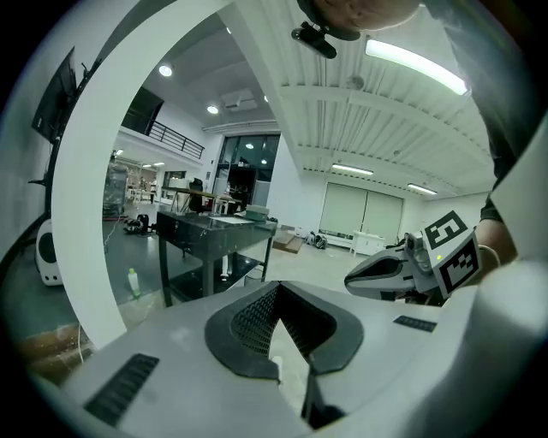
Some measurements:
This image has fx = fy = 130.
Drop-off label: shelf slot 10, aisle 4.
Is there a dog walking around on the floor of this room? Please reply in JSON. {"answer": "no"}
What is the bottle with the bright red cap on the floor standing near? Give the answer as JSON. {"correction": "The bottle's cap isn't red; it looks green or whitish", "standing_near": "the dark workbench and the white curved post"}
Could you figure out which of point x=228, y=275 and point x=276, y=141 is farther away? Answer in a sentence. From the camera's viewpoint, the farther of point x=228, y=275 and point x=276, y=141 is point x=276, y=141.
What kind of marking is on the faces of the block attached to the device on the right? Black-and-white square fiducial markers
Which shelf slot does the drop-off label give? The label gives shelf slot 10.
How far is point x=382, y=141 from me, looking through this camera? Answer in m. Round it. Answer in a sentence. From the look of it, point x=382, y=141 is 2.2 meters from the camera.
Say how much deeper point x=304, y=118 sits than the dark metal workbench at x=214, y=229. Answer in m. Round it. Answer in a sentence. The depth of point x=304, y=118 minus the depth of the dark metal workbench at x=214, y=229 comes out to 1.7 meters.
